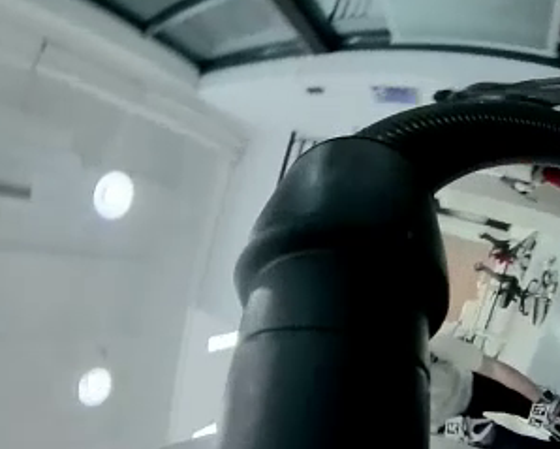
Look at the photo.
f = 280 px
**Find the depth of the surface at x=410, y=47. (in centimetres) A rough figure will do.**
222 cm.

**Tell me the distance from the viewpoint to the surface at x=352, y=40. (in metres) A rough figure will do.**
2.56 m.

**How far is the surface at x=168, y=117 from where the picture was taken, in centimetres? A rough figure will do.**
387 cm.

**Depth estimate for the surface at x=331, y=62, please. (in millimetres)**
2645 mm.

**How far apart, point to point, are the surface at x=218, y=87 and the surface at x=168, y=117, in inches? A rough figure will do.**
34 in.

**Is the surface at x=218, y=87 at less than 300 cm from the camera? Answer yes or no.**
No.

